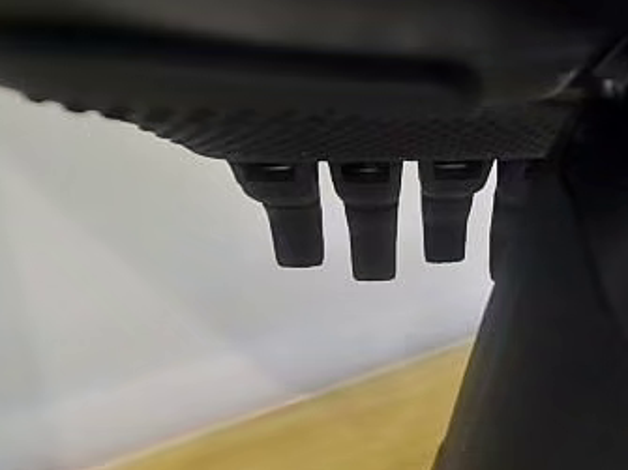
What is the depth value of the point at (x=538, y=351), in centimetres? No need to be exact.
6 centimetres

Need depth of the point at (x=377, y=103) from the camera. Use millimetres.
61 millimetres

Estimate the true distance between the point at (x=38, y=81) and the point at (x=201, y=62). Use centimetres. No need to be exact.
2 centimetres

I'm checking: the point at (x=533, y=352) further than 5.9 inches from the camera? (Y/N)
N

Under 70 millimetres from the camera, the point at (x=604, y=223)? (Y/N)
Y

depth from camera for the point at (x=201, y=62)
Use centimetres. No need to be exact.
6 centimetres

